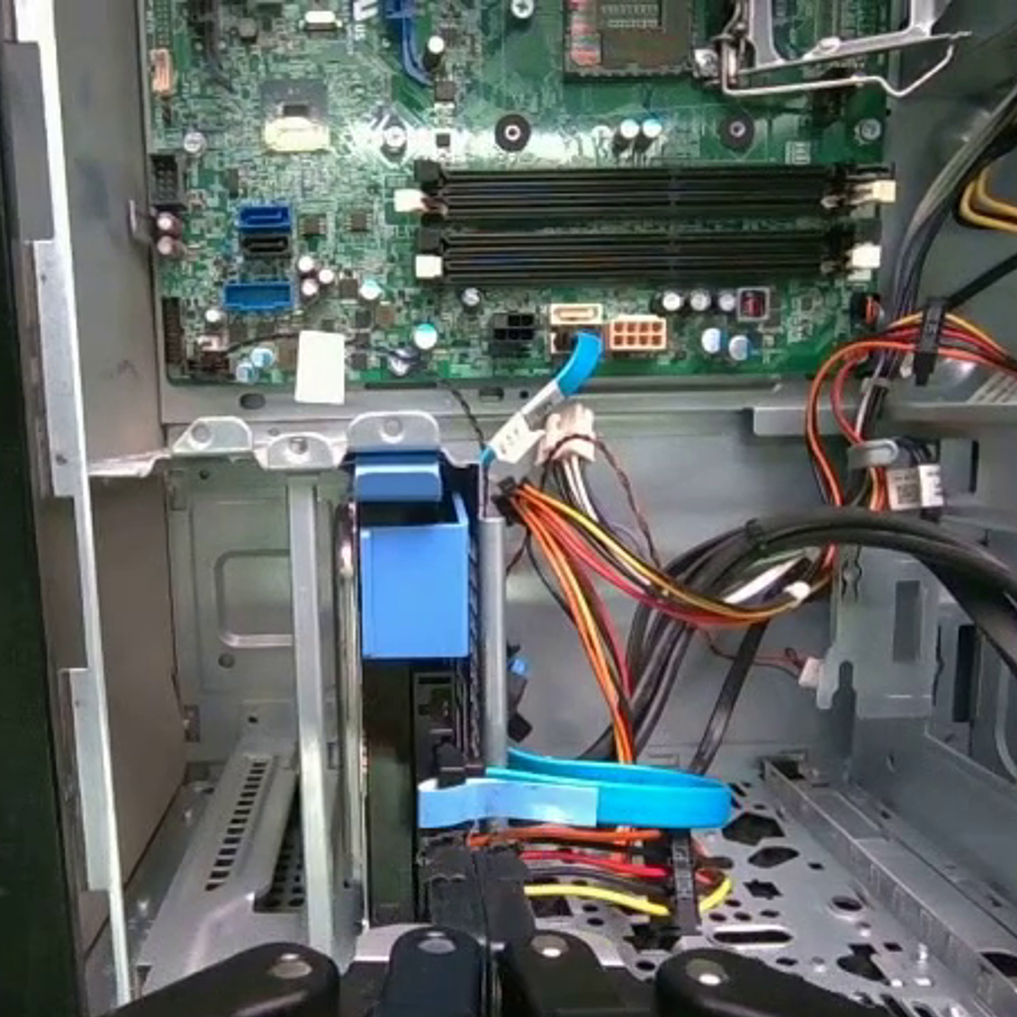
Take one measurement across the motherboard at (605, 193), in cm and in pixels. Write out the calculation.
Actual size: about 24.1 cm
Edge pixels: (151, 193), (889, 193)
Size in the image = 889 - 151 = 738 px
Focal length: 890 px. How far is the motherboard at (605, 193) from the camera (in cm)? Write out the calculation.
Depth = focal length * actual size / size in the image = 890 * 24.1 / 738 = 29.1 cm
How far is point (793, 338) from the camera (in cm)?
31.1
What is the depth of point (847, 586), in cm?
28.1
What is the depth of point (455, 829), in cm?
18.4
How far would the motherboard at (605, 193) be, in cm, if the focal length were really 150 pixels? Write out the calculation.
Depth = focal length * actual size / size in the image = 150 * 24.1 / 738 = 4.9 cm
